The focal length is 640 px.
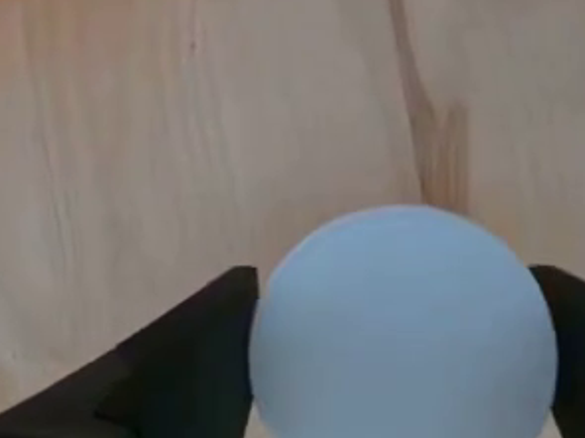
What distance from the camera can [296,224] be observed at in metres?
0.159

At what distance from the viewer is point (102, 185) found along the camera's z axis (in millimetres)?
166

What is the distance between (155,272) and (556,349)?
0.343 ft

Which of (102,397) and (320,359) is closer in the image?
(102,397)

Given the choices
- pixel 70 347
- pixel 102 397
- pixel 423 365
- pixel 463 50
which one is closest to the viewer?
pixel 102 397

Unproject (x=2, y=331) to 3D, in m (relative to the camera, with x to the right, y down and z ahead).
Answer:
(-0.075, 0.029, 0.174)

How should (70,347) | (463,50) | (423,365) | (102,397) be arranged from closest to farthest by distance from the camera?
(102,397), (423,365), (463,50), (70,347)

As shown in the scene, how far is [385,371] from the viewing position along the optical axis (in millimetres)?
90

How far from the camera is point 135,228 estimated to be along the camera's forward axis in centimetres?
16.6

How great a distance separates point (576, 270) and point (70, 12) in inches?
5.53

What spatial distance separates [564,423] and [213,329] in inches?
2.09

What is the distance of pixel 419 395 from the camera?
3.54 inches

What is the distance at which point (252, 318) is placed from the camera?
0.097 m

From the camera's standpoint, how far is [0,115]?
0.170 metres

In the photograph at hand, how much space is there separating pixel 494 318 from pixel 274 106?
3.42 inches

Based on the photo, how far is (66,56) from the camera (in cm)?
16.6

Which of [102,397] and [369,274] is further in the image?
[369,274]

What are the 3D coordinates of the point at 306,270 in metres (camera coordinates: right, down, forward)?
(0.002, 0.007, 0.093)

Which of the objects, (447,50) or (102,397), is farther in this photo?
(447,50)

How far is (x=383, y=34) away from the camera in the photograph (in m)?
0.152

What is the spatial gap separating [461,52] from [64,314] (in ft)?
0.392

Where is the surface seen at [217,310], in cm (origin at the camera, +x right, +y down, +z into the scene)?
(-1.0, 1.2, 8.9)
